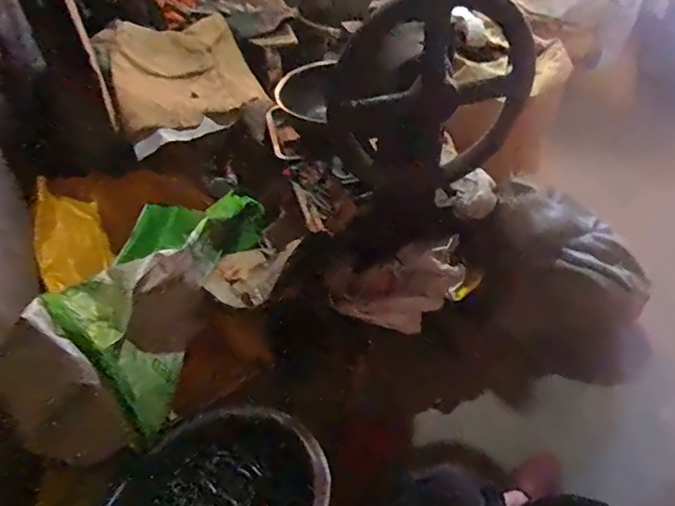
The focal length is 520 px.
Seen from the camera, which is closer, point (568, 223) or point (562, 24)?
point (568, 223)

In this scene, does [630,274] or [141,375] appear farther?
[630,274]

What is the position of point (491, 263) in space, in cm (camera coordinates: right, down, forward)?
(33.8, 2.2, 113.9)

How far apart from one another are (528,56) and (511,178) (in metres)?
0.273

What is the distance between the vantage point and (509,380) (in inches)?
45.87

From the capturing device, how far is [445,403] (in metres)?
1.182

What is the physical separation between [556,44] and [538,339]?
0.737m

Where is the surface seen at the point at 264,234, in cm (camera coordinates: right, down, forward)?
(-16.5, -4.1, 117.8)

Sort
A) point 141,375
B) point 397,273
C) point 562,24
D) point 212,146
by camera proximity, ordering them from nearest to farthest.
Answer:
point 141,375
point 397,273
point 212,146
point 562,24

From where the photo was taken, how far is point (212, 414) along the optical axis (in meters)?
0.998

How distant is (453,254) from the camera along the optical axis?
3.596ft

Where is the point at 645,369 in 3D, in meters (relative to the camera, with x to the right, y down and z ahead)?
(0.725, 0.275, 1.225)

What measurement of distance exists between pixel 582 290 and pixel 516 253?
0.634ft

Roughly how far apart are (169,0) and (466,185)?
3.889 feet

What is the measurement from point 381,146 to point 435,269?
0.288 metres

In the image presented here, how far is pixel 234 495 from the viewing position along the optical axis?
0.942 m

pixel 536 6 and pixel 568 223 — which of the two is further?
pixel 536 6

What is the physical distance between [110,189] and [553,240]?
1050 mm

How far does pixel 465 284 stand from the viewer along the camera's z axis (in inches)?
43.61

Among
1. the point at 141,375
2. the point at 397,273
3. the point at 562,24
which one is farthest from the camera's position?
the point at 562,24

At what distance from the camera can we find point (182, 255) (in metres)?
0.966

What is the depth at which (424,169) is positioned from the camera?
1010 mm

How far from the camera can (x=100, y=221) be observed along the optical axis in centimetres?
129.0
